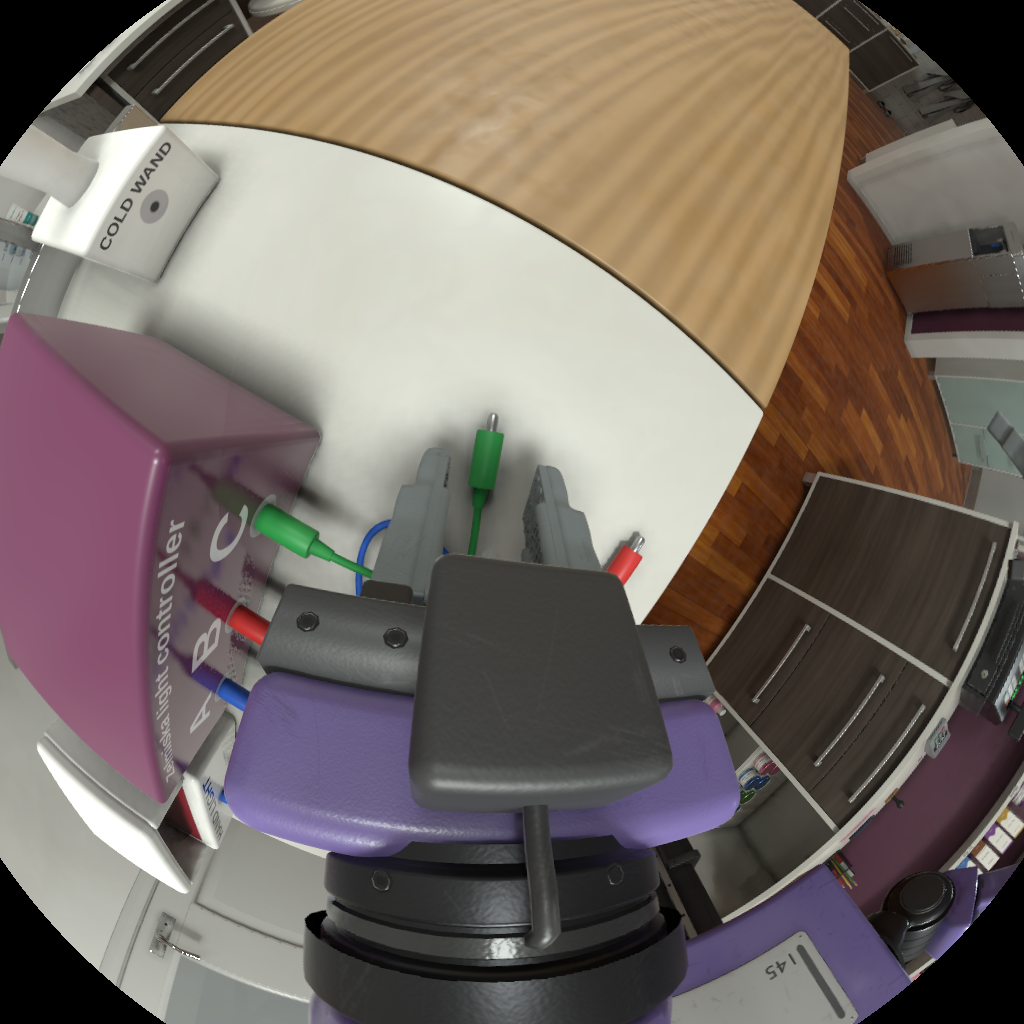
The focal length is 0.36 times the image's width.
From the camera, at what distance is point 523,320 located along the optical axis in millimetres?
176

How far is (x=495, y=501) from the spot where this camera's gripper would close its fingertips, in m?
0.039

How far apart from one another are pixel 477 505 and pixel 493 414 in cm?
4.5

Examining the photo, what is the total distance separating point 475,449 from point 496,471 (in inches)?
0.59

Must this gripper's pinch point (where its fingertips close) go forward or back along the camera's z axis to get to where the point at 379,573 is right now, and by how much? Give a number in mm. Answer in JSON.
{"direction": "back", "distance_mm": 69}

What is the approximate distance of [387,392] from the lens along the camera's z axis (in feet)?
0.576

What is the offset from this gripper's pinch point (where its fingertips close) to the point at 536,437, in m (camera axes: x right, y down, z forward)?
(0.023, -0.027, 0.033)

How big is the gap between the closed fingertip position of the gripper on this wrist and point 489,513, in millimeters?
41

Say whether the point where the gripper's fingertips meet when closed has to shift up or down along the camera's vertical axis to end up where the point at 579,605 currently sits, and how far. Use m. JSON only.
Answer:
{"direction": "down", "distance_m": 0.025}

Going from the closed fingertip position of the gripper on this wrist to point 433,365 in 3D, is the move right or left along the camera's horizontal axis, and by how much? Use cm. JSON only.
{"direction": "left", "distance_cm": 3.0}

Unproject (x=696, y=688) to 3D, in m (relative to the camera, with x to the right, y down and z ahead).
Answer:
(0.040, 0.038, 0.068)

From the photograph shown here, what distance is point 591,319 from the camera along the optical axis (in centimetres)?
18.0

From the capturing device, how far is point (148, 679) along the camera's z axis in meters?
0.075

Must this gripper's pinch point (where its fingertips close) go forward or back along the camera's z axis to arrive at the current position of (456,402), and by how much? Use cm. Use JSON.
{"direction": "forward", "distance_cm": 2.4}

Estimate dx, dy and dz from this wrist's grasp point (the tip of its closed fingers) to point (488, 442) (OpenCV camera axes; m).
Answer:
(-0.001, -0.021, 0.017)

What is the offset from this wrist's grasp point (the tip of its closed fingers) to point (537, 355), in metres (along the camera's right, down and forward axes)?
(0.023, -0.069, 0.024)

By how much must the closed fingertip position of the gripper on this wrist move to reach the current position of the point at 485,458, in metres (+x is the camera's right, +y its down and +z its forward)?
(-0.003, -0.014, 0.018)

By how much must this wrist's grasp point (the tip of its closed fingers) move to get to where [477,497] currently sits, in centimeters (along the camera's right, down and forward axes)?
(-0.7, 0.5, 2.5)

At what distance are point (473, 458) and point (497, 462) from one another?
0.039 ft

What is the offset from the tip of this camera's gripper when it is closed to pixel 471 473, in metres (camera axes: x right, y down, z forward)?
(-0.010, -0.007, 0.022)
